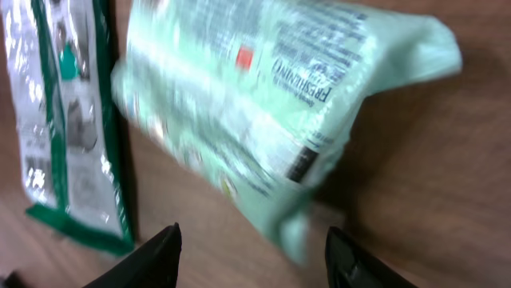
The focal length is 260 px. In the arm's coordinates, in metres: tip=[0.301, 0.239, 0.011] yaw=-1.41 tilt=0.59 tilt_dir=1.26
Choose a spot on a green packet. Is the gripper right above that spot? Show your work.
Green packet: at (247, 75)
Going straight down, the gripper lands at: (280, 213)
Offset right in the picture ≈ -0.003 m
Offset up in the picture ≈ 0.058 m
Picture right, in the arm's axes = (cos(yaw), sin(yaw)) = (cos(-1.41), sin(-1.41)) = (0.160, -0.987)
Picture up, in the arm's axes = (-sin(yaw), cos(yaw)) = (0.987, 0.160)
Move = offset right × picture right + offset up × picture up = -0.003 × (0.160, -0.987) + 0.058 × (0.987, 0.160) = (0.057, 0.012) m
New position = tip + move = (0.301, 0.239) + (0.057, 0.012) = (0.358, 0.251) m
Distance to move = √(0.057² + 0.012²) = 0.058 m
Lined up (within 0.02 m)? 0.058 ≥ 0.02, so no
